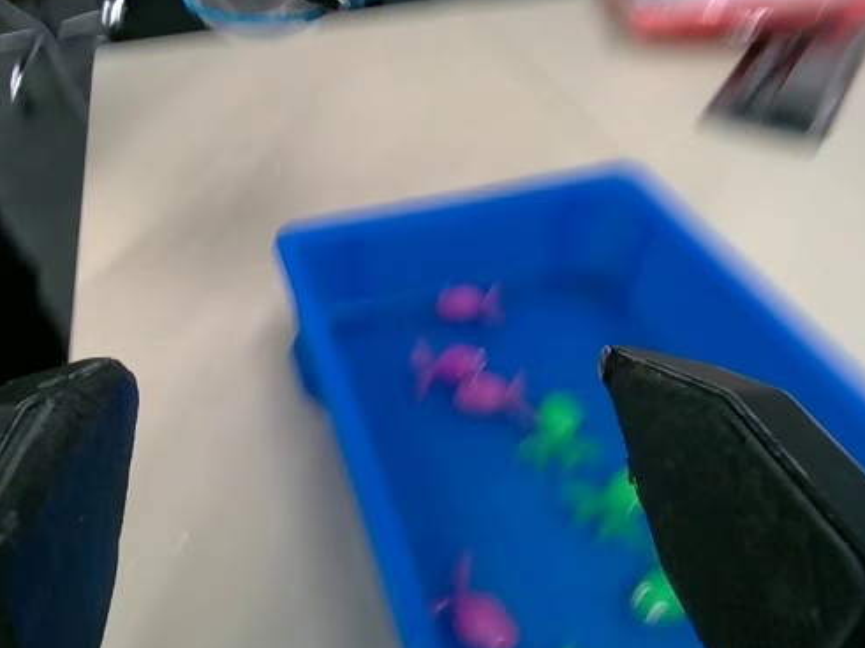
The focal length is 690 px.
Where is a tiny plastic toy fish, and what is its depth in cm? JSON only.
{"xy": [557, 437], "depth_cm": 29.2}
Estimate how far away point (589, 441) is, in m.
0.293
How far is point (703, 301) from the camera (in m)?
0.303
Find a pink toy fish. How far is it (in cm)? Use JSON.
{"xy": [487, 631], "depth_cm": 22.8}
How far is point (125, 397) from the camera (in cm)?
9.1
